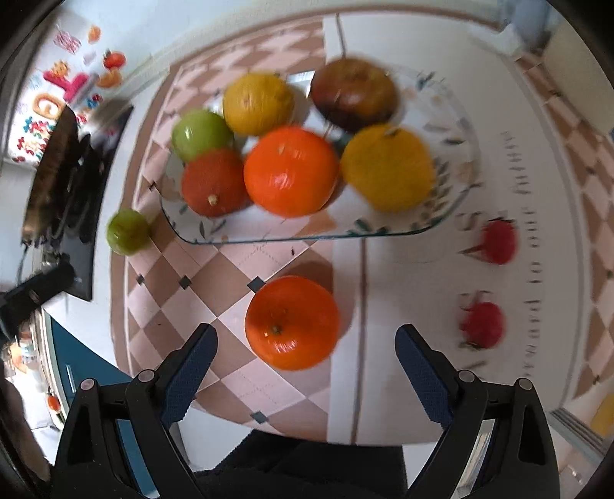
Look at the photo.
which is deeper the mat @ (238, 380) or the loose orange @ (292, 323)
The mat is the more distant one.
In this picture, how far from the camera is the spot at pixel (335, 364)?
16.5 cm, roughly.
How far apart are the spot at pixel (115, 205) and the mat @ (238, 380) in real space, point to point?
Approximately 32.2 cm.
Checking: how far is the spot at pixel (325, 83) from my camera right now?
It's roughly 12.4 cm from the lens.
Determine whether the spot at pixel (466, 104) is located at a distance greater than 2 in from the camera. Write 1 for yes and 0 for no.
1
